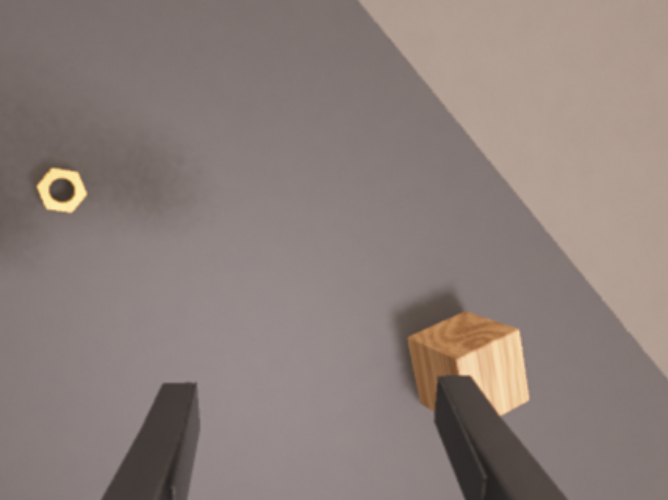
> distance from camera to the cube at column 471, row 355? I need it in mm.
308 millimeters.
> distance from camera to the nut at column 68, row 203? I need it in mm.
238 millimeters.
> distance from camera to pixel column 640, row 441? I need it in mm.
457 millimeters.
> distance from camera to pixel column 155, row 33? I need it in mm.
254 millimeters.
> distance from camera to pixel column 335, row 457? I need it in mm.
329 millimeters.
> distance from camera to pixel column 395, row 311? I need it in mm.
334 millimeters.
